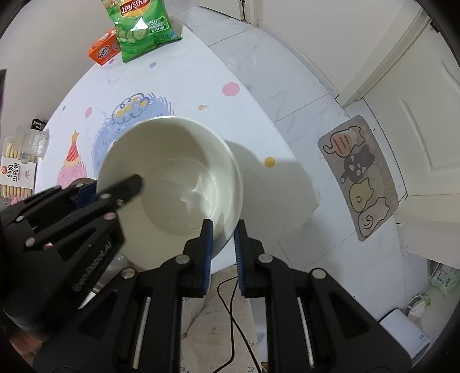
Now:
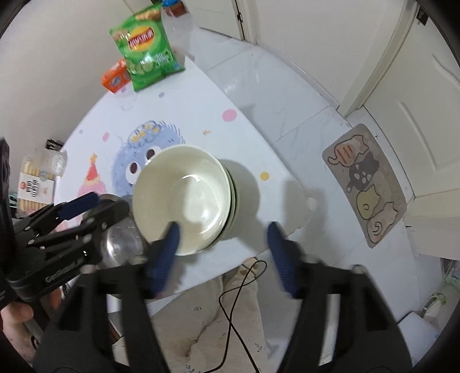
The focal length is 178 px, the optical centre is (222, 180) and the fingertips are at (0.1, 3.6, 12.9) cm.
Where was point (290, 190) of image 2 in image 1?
[298, 179]
